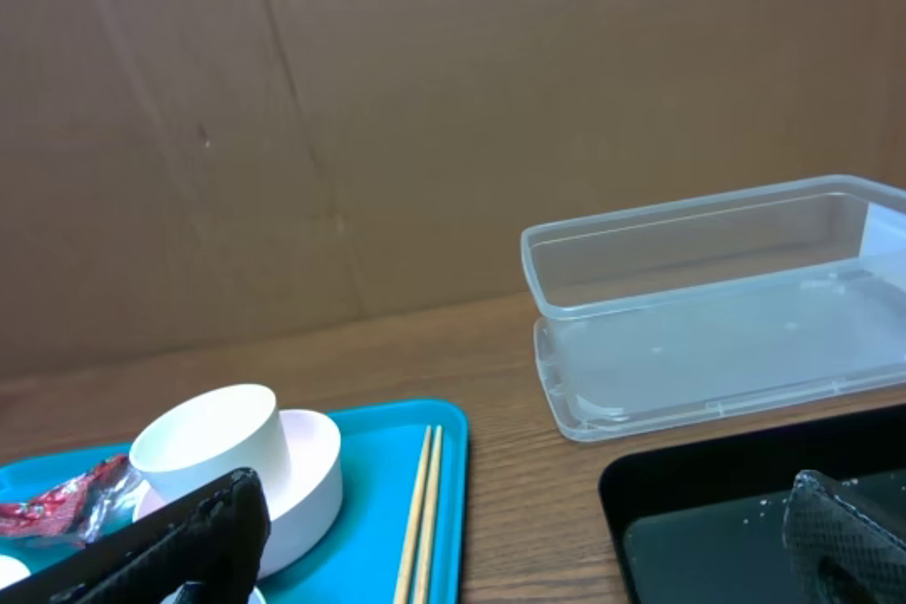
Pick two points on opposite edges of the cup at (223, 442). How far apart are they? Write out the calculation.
True size ≈ 8.3 cm
Edge pixels: (137, 439), (288, 446)
Size in the image = √((288 − 137)² + (446 − 439)²) = 151 px
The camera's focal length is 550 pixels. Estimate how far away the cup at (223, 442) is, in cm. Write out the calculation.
Distance from the camera = focal length × true size / size in the image = 550 × 8.3 / 151 = 30.2 cm
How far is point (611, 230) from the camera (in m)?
0.509
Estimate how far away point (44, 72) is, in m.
0.512
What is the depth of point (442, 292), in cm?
64.8
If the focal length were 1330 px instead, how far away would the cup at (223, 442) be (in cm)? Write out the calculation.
Distance from the camera = focal length × true size / size in the image = 1330 × 8.3 / 151 = 73.1 cm
